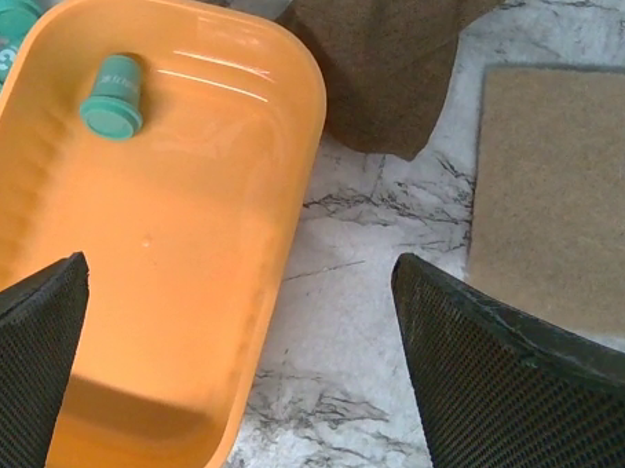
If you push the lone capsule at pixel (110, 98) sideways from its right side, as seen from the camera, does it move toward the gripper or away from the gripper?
away from the gripper

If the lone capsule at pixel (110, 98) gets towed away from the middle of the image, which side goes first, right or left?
left

